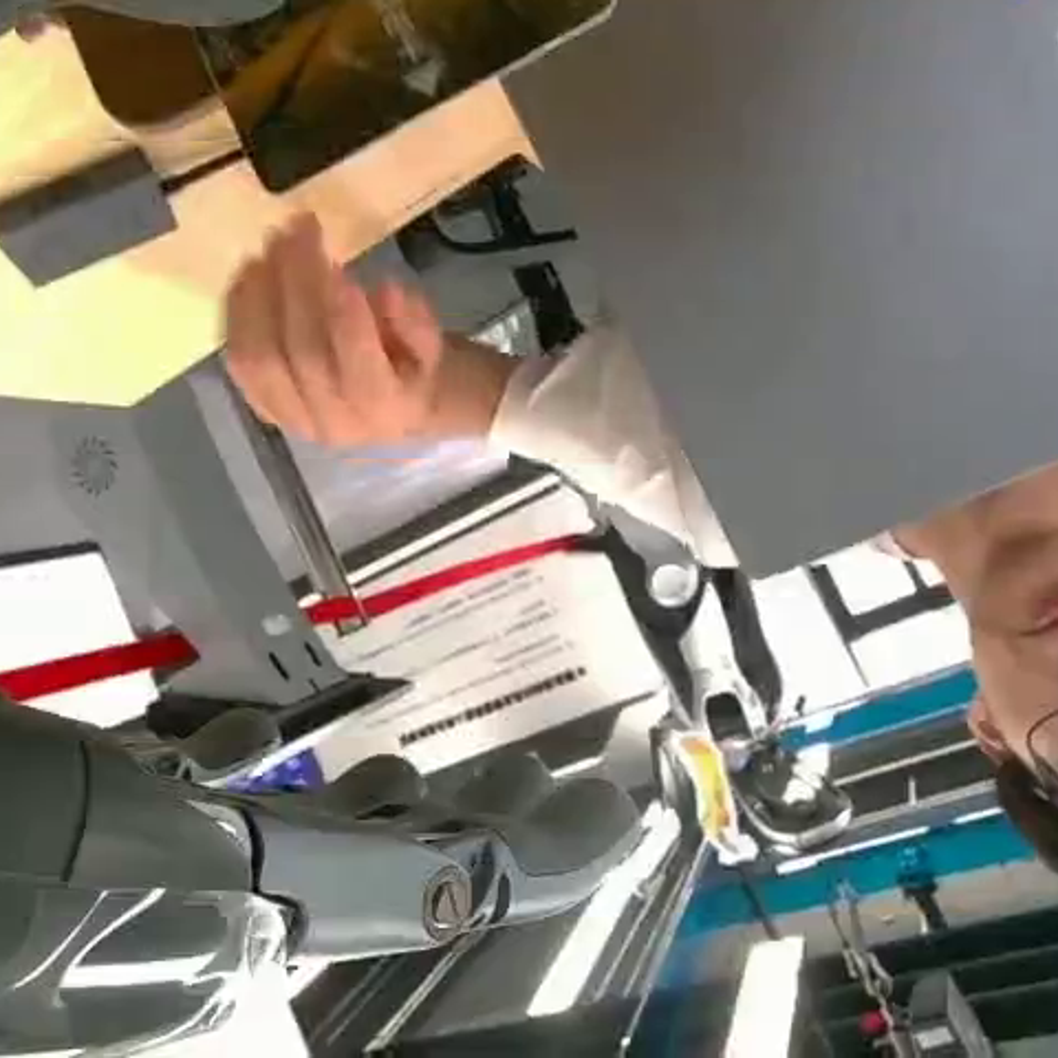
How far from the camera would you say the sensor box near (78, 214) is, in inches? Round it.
About 15 in.
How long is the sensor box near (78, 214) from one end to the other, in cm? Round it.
Estimated 7 cm.
